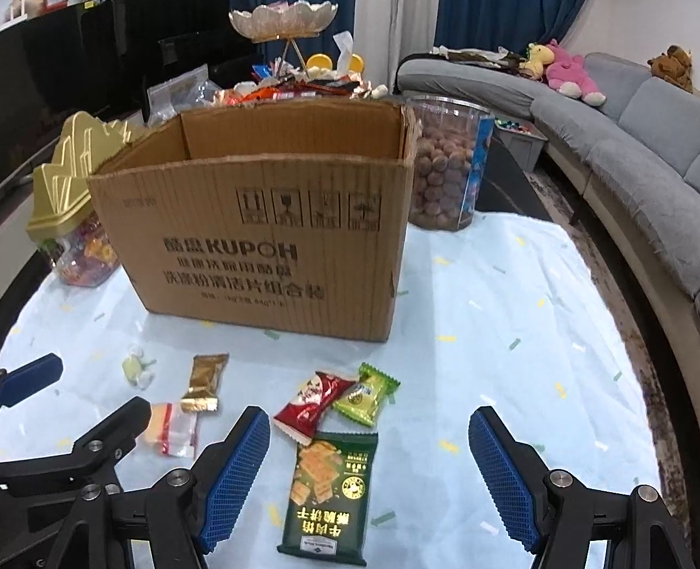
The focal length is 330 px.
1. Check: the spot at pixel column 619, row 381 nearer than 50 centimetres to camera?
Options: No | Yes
Yes
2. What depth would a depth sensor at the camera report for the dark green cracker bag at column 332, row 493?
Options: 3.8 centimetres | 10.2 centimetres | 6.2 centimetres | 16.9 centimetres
16.9 centimetres
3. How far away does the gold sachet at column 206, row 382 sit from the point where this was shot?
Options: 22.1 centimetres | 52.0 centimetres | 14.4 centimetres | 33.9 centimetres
22.1 centimetres
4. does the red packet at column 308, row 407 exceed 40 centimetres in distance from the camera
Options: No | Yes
No
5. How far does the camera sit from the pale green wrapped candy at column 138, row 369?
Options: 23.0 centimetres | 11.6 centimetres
23.0 centimetres
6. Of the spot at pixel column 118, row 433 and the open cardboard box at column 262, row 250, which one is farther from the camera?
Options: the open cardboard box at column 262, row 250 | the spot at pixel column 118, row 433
the open cardboard box at column 262, row 250
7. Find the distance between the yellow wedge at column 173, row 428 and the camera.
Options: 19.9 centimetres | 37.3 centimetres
19.9 centimetres
